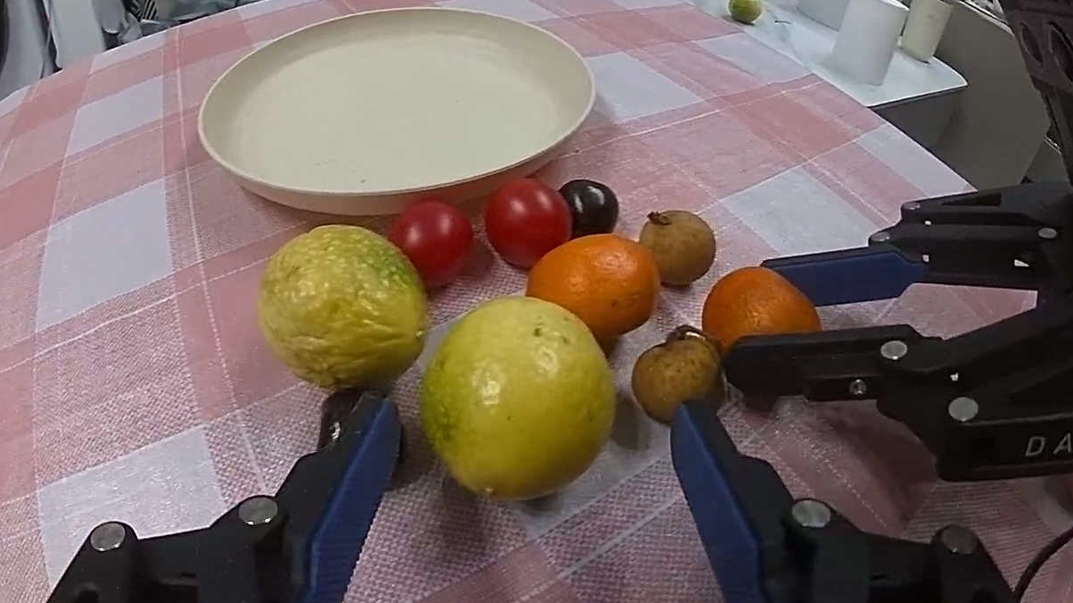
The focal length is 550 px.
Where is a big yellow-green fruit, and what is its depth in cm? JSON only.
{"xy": [515, 393], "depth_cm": 11.1}
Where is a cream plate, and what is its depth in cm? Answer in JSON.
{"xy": [368, 113], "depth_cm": 26.1}
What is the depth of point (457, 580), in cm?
11.9
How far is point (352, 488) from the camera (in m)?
0.08
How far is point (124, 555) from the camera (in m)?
0.06
